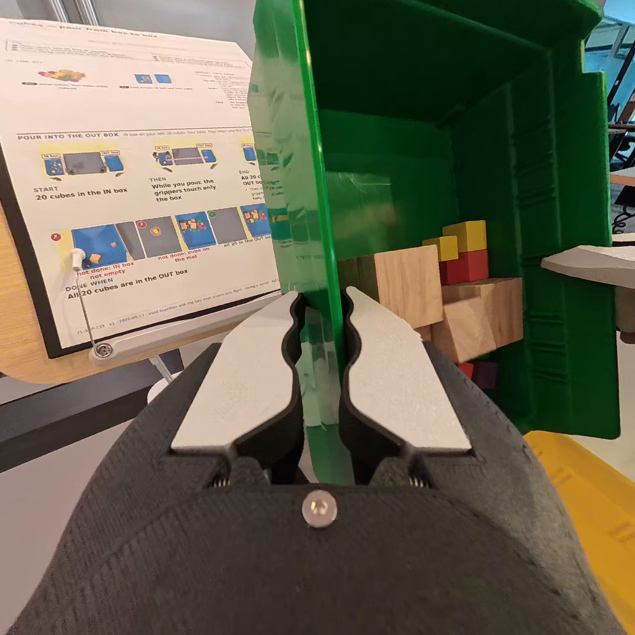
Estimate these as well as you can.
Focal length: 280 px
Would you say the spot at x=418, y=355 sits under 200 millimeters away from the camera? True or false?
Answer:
true
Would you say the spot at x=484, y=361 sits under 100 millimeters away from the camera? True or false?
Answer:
false
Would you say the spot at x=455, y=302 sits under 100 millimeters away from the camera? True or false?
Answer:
false
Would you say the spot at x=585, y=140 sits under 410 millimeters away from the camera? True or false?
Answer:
true
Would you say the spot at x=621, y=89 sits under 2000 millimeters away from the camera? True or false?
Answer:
false
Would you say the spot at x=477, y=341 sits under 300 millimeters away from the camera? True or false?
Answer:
true
